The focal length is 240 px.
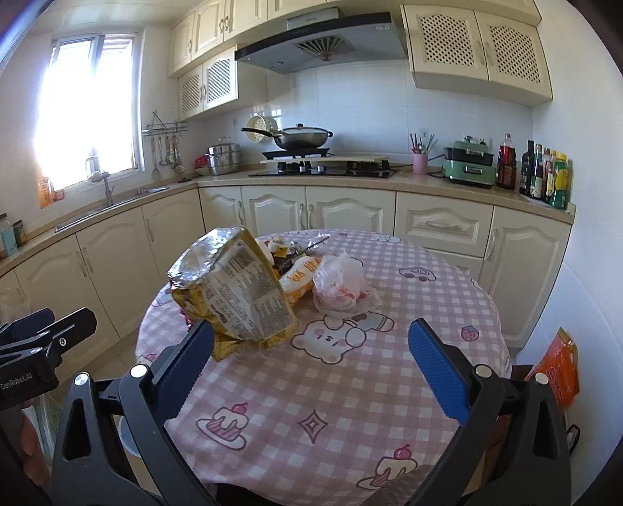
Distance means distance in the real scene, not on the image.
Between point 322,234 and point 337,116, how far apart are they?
1.159 m

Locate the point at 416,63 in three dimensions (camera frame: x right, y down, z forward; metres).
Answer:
(0.499, -0.895, 0.781)

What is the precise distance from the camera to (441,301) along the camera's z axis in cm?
31.9

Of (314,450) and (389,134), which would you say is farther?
(389,134)

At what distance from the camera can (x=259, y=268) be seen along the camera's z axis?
10.21 inches

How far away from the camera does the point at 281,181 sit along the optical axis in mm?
1100

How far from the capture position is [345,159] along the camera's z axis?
1.047 m

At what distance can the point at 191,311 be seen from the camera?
23.6cm

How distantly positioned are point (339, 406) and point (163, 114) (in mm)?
2235

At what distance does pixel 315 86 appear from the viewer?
1.347 m

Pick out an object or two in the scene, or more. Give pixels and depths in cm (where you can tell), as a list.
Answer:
- orange packet (301, 274): 33.1 cm
- orange bag (556, 370)
- pink checked cloth (351, 389): 20.5 cm
- crumpled white plastic bag (342, 288): 30.1 cm
- big gold snack bag (233, 296): 24.6 cm

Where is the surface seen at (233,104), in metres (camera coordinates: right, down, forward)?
(-0.573, -1.098, 1.461)

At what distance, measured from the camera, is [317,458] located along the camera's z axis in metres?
0.140

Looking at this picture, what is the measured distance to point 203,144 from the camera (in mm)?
1914

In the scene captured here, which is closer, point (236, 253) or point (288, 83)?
point (236, 253)

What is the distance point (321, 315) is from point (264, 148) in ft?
5.543

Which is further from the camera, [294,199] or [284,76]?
[284,76]

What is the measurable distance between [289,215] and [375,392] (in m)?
1.028
